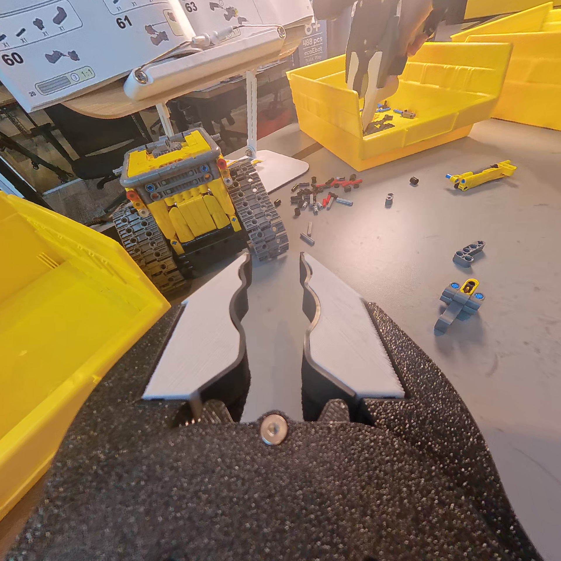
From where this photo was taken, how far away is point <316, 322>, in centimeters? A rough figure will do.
About 9 centimeters from the camera.
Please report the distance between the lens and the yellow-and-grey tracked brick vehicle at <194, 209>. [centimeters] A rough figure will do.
It's about 22 centimeters away.
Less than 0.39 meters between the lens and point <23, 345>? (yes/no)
Yes
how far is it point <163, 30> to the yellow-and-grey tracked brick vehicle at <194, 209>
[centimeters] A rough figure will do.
About 18 centimeters.
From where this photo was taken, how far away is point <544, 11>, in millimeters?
412 millimeters or so.
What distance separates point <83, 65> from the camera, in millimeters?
That's 210 millimeters.
